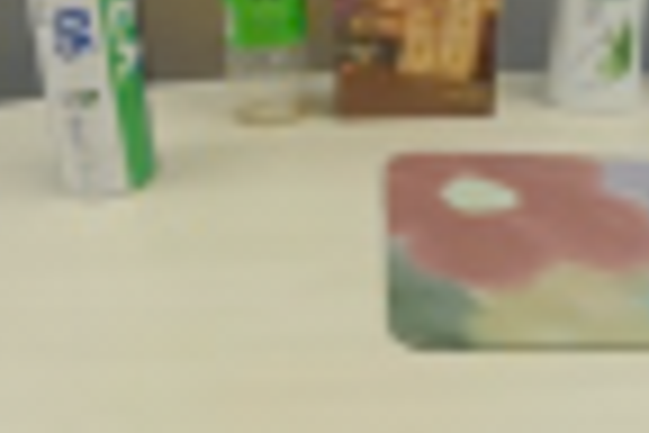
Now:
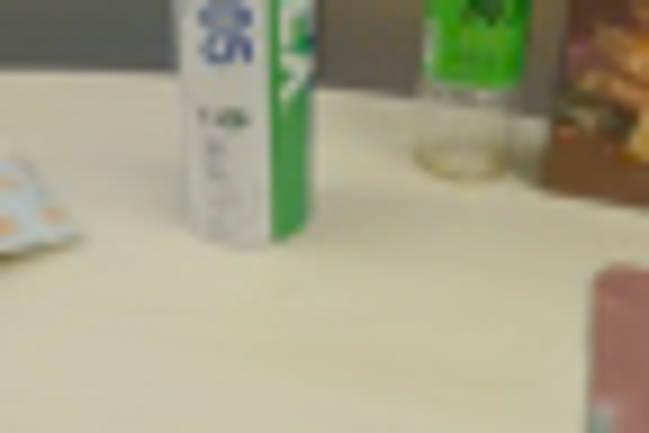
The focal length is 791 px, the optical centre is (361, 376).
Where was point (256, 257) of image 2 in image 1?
[120, 201]
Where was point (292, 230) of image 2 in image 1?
[145, 180]
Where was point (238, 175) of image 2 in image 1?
[96, 140]
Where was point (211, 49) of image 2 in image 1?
[63, 48]
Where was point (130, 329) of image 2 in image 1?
[34, 264]
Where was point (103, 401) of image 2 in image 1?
[23, 310]
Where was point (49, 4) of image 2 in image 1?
out of view
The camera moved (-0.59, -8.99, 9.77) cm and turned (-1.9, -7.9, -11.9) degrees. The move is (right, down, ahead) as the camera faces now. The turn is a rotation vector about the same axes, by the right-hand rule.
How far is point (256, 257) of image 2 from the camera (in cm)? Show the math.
In image 1: (120, 201)
Lens distortion: too large to triangulate
Depth ~ 39.3 cm
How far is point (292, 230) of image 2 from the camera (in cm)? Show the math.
In image 1: (145, 180)
Lens distortion: too large to triangulate
Depth ~ 40.6 cm
